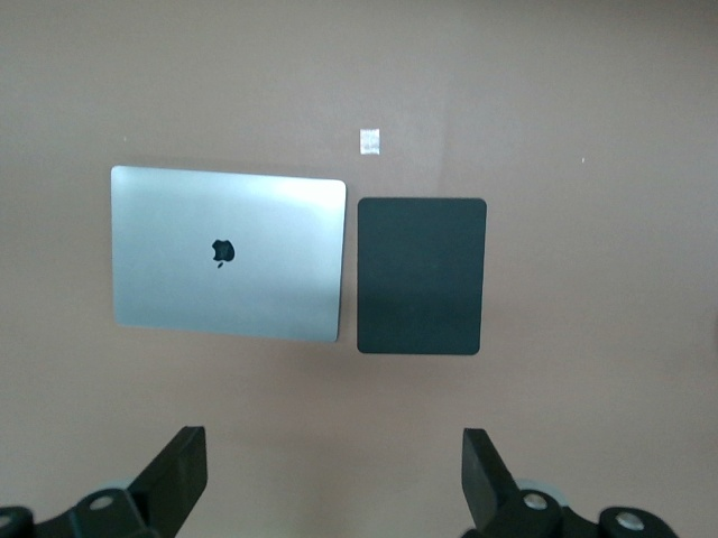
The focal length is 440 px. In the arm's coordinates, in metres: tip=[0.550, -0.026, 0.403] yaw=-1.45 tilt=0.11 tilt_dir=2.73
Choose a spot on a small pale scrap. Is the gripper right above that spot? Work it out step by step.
Small pale scrap: at (370, 142)
Going straight down, the gripper lands at: (372, 264)
Offset right in the picture ≈ 0.001 m
Offset up in the picture ≈ 0.154 m
Picture right, in the arm's axes = (cos(yaw), sin(yaw)) = (cos(-1.45), sin(-1.45)) = (0.121, -0.993)
Picture up, in the arm's axes = (-sin(yaw), cos(yaw)) = (0.993, 0.121)
Move = offset right × picture right + offset up × picture up = 0.001 × (0.121, -0.993) + 0.154 × (0.993, 0.121) = (0.153, 0.018) m
Goal = tip + move = (0.550, -0.026) + (0.153, 0.018) = (0.703, -0.008) m
Distance to move = √(0.153² + 0.018²) = 0.154 m
Lined up (within 0.02 m)? 0.154 ≥ 0.02, so no
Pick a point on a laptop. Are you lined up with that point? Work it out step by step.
Laptop: at (220, 252)
Going straight down, the gripper lands at: (372, 264)
Offset right in the picture ≈ -0.197 m
Offset up in the picture ≈ 0.020 m
Picture right, in the arm's axes = (cos(yaw), sin(yaw)) = (cos(-1.45), sin(-1.45)) = (0.121, -0.993)
Picture up, in the arm's axes = (-sin(yaw), cos(yaw)) = (0.993, 0.121)
Move = offset right × picture right + offset up × picture up = -0.197 × (0.121, -0.993) + 0.020 × (0.993, 0.121) = (-0.004, 0.198) m
Goal = tip + move = (0.550, -0.026) + (-0.004, 0.198) = (0.546, 0.172) m
Distance to move = √((-0.004)² + 0.198²) = 0.198 m
Lined up (within 0.02 m)? 0.198 ≥ 0.02, so no
